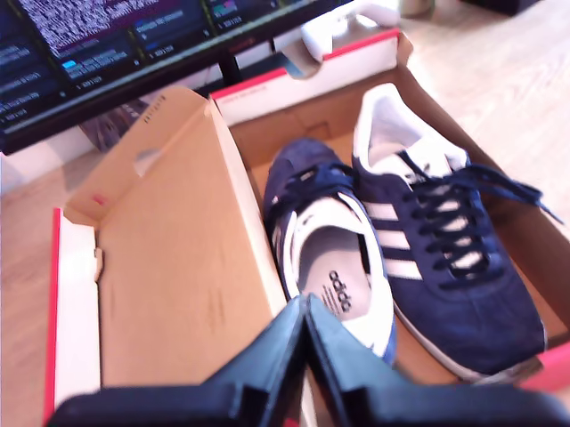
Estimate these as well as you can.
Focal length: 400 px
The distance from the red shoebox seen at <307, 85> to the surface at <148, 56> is 0.17 m.
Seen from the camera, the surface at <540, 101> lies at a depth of 0.48 m.
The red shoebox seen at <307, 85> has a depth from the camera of 0.43 m.
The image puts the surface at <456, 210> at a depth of 0.32 m.
